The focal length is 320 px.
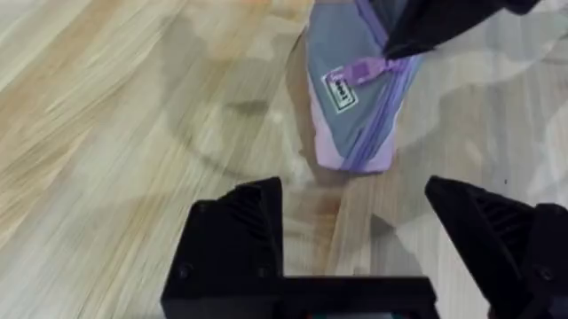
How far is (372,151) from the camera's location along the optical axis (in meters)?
0.26

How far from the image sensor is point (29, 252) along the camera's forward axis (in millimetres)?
231

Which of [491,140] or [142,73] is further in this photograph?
[491,140]

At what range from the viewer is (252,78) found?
1.103 ft

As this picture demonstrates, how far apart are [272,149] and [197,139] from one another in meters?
0.07

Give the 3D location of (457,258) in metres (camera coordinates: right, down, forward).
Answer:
(0.150, 0.081, 0.275)

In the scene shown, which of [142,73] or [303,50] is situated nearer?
[142,73]

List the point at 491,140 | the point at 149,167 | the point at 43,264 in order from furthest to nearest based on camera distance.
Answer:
1. the point at 491,140
2. the point at 149,167
3. the point at 43,264

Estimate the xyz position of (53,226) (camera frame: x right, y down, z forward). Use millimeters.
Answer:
(-170, 48, 241)

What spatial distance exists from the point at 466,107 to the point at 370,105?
6.87 inches

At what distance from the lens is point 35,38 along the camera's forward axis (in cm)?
32.1

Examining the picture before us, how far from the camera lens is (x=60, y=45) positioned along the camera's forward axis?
321 mm

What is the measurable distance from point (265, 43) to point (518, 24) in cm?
36.6

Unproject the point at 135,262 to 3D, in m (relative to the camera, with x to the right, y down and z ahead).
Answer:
(-0.107, 0.074, 0.238)

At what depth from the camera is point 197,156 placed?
286 millimetres

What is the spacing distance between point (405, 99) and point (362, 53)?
11.6 centimetres

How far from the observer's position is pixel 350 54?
0.27m

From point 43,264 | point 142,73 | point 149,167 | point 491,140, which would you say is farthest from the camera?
point 491,140

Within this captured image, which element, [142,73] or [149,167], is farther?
[142,73]

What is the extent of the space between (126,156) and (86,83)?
91mm

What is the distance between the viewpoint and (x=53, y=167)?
0.26m

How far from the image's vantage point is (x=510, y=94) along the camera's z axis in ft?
1.25

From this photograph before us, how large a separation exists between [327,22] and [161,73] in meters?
0.17
